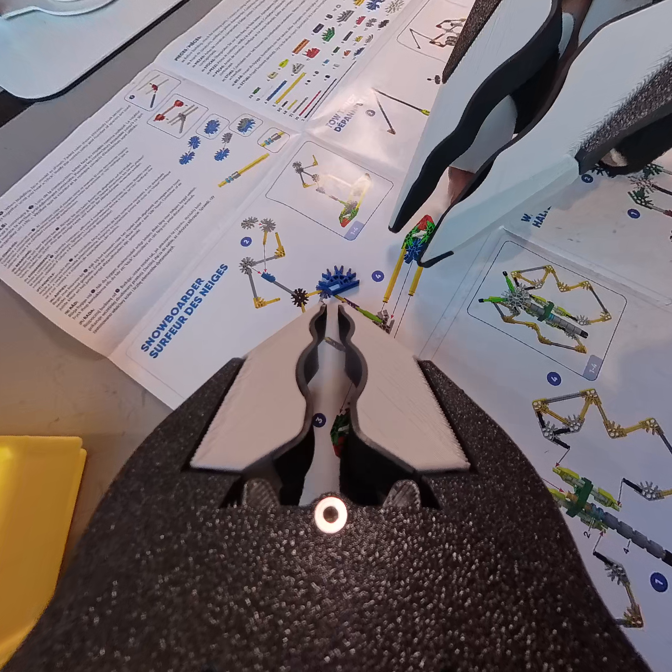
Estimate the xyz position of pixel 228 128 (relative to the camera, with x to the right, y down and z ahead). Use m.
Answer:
(-0.075, -0.145, 0.197)

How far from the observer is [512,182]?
0.109 m

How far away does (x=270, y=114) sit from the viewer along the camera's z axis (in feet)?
0.657

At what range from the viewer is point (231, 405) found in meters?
0.079

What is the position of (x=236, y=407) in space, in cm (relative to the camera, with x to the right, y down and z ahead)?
(-2.8, 2.0, 7.8)

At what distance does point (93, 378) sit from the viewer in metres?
0.150

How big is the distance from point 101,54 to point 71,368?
0.813 ft

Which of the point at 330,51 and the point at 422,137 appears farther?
the point at 330,51

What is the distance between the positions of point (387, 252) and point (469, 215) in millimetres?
53

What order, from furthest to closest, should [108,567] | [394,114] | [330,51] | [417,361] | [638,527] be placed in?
[330,51] > [394,114] > [638,527] > [417,361] > [108,567]

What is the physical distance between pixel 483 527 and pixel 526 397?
4.33 inches

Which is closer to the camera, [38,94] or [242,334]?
[242,334]

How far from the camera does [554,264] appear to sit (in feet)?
0.527

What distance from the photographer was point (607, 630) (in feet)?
0.139

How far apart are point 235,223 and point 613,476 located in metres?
0.238

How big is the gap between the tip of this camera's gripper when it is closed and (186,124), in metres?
0.178

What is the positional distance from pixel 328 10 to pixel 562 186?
0.848 feet

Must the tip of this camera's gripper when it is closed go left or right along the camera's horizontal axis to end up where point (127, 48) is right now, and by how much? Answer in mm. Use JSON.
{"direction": "left", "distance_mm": 166}

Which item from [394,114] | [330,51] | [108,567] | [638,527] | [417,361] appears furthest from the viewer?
[330,51]

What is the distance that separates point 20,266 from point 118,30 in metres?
0.209

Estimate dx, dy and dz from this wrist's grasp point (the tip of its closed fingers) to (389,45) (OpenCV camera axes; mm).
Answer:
(41, -207, 62)

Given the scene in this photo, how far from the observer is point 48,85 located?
211mm

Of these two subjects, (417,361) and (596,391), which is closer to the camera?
(417,361)

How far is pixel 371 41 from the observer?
216 mm

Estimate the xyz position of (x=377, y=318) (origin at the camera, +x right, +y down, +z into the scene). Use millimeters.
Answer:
(23, -10, 155)

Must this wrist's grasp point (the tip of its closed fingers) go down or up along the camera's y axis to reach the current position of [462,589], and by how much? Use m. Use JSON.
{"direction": "down", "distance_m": 0.053}

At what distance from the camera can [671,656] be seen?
0.111 m
